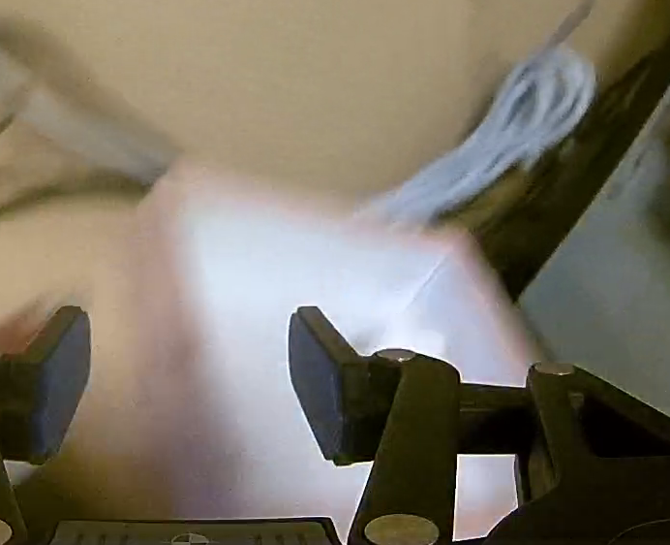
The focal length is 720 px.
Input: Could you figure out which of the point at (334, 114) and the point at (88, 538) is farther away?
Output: The point at (334, 114)
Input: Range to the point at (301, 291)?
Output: Approx. 42.5 cm
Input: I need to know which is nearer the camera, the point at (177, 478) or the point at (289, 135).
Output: The point at (177, 478)
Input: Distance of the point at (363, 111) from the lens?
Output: Approx. 44.3 cm
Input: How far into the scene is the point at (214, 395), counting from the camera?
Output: Approx. 25.1 cm
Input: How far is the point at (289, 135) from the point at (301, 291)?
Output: Approx. 9.4 cm
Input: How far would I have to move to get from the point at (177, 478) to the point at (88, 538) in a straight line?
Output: Approx. 20.7 cm
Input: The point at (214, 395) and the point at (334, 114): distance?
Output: Approx. 23.6 cm
